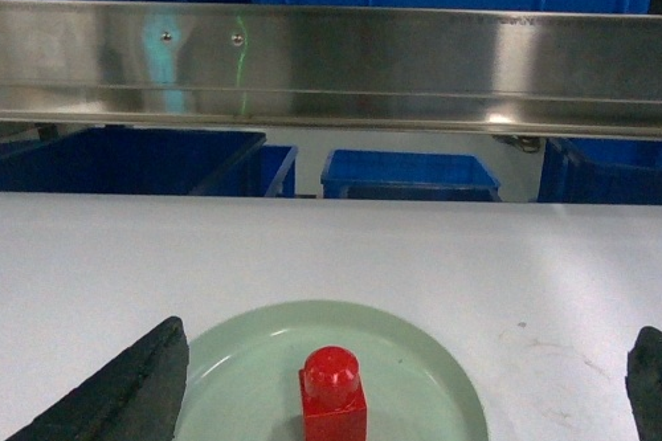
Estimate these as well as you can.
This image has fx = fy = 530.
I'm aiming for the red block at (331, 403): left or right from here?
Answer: Left.
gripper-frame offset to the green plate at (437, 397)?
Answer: Right: 3.6 centimeters, down: 17.1 centimeters, forward: 13.4 centimeters.
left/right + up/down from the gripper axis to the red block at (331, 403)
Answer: Left: 2.2 centimeters, down: 13.0 centimeters.
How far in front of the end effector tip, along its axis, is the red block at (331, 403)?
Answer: About 9.5 centimeters.
